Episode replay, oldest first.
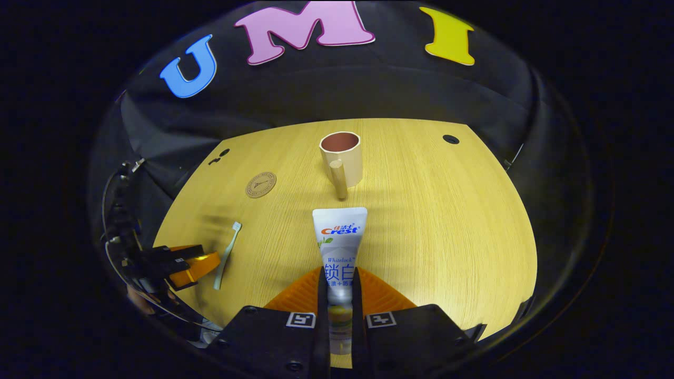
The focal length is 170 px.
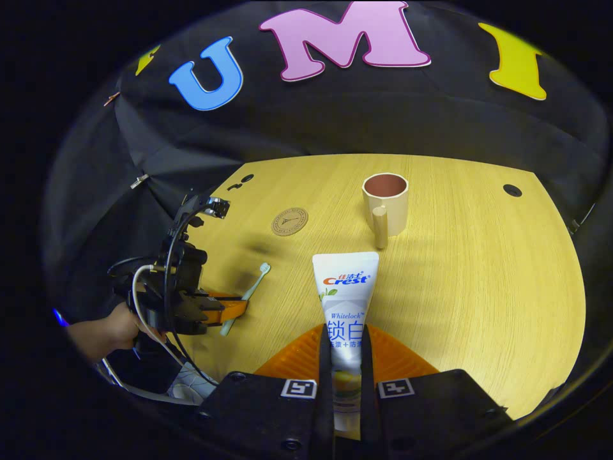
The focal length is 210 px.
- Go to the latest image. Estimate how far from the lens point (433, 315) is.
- 229 millimeters
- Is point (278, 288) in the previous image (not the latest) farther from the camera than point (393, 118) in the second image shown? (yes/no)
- No
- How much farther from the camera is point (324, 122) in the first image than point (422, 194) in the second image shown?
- 172 millimeters
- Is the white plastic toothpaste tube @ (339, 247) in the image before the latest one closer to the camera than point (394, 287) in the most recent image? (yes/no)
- Yes
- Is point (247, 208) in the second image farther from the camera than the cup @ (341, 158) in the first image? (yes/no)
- Yes
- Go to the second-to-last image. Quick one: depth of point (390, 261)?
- 242 millimeters
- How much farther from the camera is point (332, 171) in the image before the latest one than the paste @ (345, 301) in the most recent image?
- 141 millimeters
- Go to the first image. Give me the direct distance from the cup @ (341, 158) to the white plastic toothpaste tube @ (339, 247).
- 203 millimeters
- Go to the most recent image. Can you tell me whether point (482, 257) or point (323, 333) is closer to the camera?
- Point (323, 333)
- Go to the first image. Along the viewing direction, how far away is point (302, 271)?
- 253 millimeters
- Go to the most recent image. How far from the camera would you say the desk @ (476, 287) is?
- 224 millimeters
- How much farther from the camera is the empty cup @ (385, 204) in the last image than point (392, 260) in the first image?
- 59 millimeters
